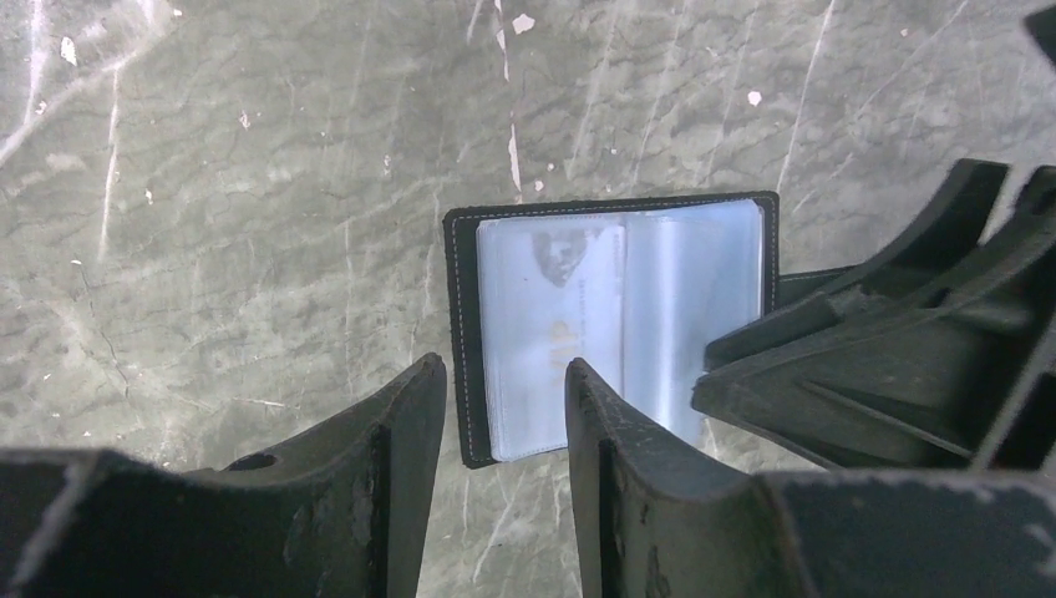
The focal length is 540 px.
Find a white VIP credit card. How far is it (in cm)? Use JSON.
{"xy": [552, 258], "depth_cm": 20.9}
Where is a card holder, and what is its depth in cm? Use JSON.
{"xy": [614, 280], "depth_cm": 22.0}
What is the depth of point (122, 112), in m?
0.165
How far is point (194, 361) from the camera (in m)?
0.183
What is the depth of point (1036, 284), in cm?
13.9
